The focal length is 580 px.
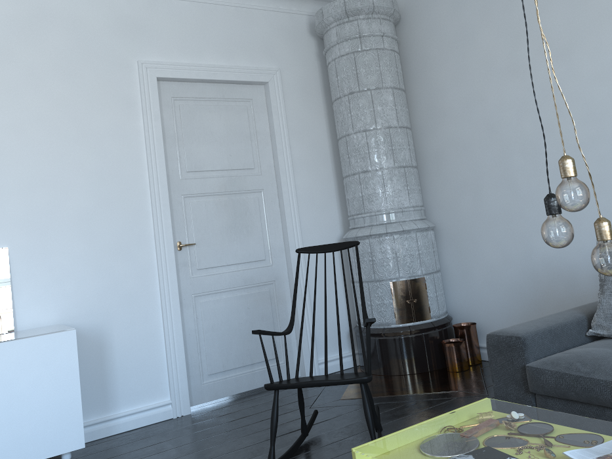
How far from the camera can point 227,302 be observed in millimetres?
4321

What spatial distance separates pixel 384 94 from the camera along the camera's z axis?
4.41 m

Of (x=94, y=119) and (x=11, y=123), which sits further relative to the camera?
(x=94, y=119)

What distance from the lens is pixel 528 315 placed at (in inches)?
159

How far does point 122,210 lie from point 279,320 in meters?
1.46

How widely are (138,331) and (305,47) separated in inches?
104

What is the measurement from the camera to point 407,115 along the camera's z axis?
4548 millimetres

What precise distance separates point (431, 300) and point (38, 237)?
2.75 metres

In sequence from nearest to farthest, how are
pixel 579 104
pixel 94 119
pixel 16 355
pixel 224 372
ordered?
pixel 16 355 < pixel 579 104 < pixel 94 119 < pixel 224 372

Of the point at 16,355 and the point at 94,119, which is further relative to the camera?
the point at 94,119

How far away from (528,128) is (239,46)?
7.47ft

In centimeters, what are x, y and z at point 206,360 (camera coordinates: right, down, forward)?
(-71, 92, 421)

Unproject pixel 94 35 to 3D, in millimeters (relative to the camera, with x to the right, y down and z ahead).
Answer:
(-1477, -1350, 3904)

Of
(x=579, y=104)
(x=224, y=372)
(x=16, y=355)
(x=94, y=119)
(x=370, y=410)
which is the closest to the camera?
(x=370, y=410)

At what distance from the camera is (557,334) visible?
2819 mm

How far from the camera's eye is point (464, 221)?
4412 millimetres

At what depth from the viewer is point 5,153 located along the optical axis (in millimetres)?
3566

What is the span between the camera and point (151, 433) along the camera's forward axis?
370cm

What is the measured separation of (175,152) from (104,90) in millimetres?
652

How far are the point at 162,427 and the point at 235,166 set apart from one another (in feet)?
6.19

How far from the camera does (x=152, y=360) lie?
13.0 ft

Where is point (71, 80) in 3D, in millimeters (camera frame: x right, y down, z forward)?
(-1580, -996, 3800)
